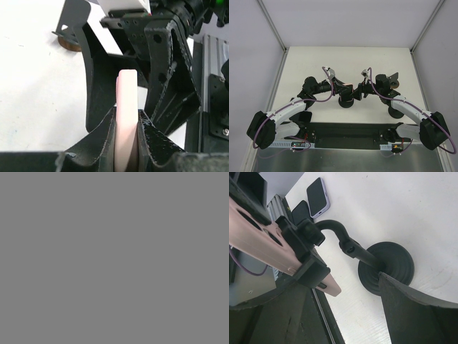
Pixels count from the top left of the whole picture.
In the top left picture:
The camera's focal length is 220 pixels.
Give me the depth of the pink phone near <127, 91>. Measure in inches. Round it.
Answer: I'd say 5 in.
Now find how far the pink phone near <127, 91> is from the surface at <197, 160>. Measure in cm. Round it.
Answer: Around 9 cm.
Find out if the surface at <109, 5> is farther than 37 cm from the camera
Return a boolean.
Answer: false
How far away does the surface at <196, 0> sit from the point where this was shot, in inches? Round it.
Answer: Estimated at 9 in.
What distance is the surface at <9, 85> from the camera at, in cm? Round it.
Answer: About 45 cm from the camera.
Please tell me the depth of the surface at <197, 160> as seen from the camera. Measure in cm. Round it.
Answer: Close to 3 cm.
